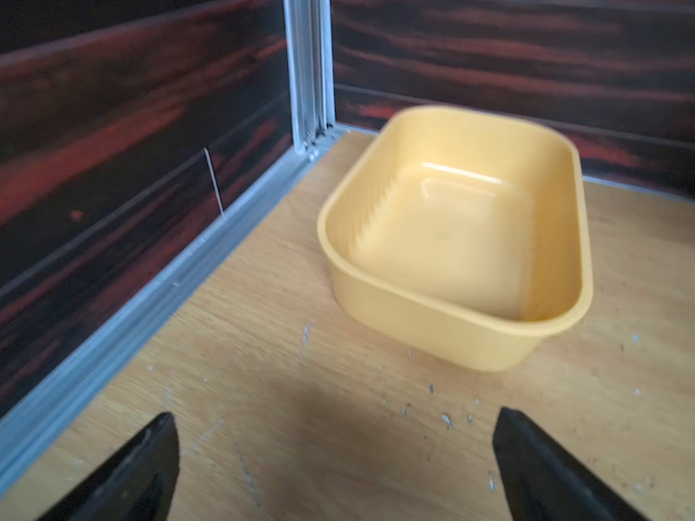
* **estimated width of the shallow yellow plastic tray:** 0.168 metres.
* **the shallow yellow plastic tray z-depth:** 0.318 metres.
